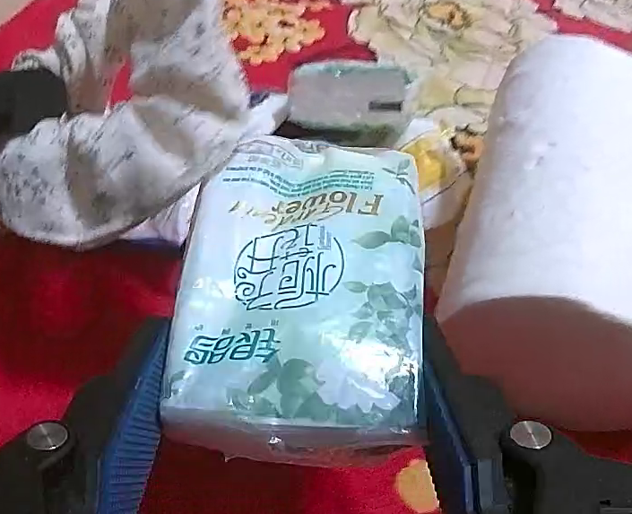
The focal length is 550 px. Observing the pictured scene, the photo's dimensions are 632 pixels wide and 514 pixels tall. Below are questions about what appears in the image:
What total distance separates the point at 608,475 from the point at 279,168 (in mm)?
100

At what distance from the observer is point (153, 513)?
0.17 meters

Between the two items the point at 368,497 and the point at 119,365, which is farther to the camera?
the point at 368,497

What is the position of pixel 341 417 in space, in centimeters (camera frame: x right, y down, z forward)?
(0.5, 3.0, 10.1)

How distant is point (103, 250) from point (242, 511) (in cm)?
12.9

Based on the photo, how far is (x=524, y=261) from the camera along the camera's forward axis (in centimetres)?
14.1

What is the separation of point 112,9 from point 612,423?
21.3cm

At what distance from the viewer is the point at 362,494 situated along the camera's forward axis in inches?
6.61

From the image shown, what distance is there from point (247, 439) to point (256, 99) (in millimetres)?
195

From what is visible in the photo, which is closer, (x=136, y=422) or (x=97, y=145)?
(x=136, y=422)

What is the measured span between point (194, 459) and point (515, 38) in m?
0.32

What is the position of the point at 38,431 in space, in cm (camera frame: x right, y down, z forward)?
(-4.4, 2.9, 7.9)

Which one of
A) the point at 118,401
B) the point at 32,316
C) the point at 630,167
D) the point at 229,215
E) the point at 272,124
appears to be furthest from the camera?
the point at 272,124

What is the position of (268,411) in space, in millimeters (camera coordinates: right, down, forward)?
(-9, 29, 101)

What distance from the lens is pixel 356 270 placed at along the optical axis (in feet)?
0.39

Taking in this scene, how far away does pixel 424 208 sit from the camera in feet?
0.75

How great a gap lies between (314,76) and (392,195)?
0.384 feet

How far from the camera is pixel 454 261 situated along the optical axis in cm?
17.4

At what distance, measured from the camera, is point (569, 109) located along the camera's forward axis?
16.9cm

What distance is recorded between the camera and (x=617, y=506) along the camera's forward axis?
0.07m

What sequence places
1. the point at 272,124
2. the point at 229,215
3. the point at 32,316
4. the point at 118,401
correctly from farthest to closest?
the point at 272,124 > the point at 32,316 > the point at 229,215 > the point at 118,401

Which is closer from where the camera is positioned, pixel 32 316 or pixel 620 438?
pixel 620 438

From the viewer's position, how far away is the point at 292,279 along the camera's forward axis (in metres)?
0.12
